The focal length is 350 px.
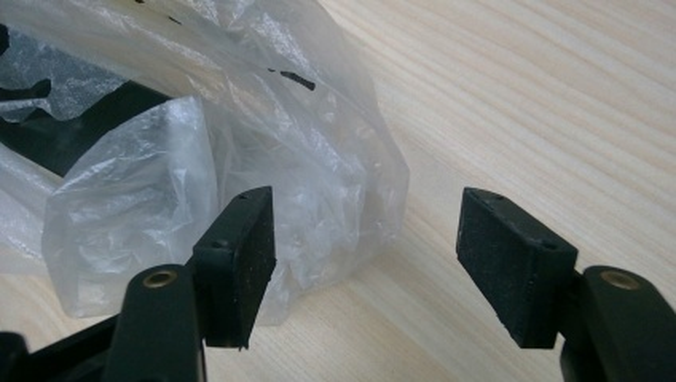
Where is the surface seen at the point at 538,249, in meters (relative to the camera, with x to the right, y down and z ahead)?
(0.041, 0.012, 0.070)

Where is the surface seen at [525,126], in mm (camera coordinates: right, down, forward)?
(97, -34, 178)

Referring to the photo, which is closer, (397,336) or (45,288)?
(397,336)

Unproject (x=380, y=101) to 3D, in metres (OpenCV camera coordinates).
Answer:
(0.024, -0.050, 0.190)

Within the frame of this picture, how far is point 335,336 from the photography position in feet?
0.54

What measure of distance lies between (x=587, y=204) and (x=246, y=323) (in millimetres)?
169

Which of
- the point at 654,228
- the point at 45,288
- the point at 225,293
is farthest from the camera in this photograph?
the point at 45,288

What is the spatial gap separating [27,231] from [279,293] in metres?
0.15

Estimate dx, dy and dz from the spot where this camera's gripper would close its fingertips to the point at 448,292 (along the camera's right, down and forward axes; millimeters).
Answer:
(44, 39, 51)

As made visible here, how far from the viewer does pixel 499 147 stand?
17.7 centimetres

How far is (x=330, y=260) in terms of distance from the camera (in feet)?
0.55

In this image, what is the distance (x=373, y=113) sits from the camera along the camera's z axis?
0.610 ft

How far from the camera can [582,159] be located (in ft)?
0.56

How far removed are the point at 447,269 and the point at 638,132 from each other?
118mm

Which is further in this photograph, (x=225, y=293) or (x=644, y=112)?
(x=644, y=112)

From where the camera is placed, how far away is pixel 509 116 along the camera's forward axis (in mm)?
180

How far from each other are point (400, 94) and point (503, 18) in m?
0.07

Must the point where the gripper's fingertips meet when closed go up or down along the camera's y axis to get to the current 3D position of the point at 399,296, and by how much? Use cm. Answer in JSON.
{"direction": "down", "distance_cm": 4.2}

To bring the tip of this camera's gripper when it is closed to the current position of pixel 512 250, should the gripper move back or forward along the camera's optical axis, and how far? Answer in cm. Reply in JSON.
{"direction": "back", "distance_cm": 3.5}

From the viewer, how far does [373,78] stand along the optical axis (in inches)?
7.61

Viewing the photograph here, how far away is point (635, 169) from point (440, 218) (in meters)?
0.10

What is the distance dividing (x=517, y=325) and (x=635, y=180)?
0.14m

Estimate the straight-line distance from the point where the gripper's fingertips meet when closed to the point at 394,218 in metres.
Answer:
0.06

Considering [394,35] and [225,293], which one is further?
[394,35]

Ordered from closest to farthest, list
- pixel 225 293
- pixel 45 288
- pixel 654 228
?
1. pixel 225 293
2. pixel 654 228
3. pixel 45 288

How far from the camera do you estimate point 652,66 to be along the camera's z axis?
0.18 m

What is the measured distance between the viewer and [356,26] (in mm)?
203
